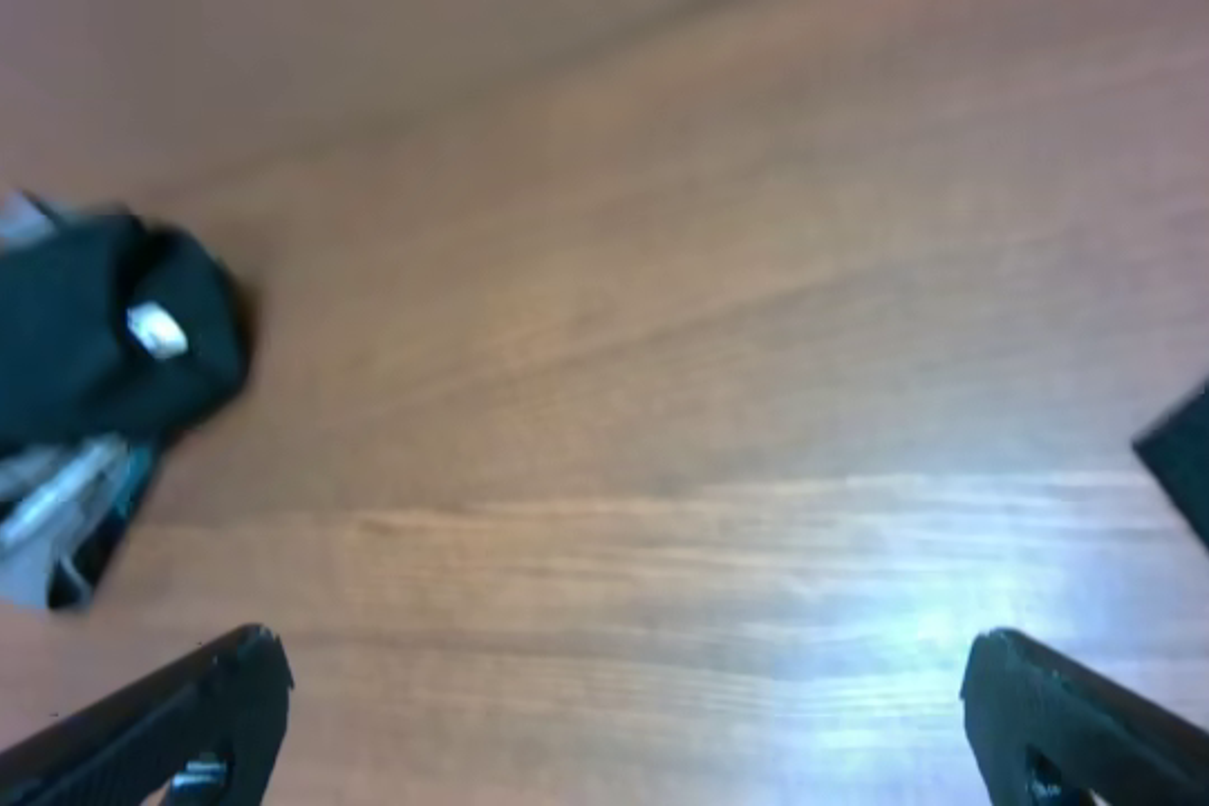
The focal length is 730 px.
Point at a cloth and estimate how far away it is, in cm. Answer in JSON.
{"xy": [90, 348], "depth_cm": 52.3}
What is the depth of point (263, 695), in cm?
8.9
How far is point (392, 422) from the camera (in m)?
0.489
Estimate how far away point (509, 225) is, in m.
0.527
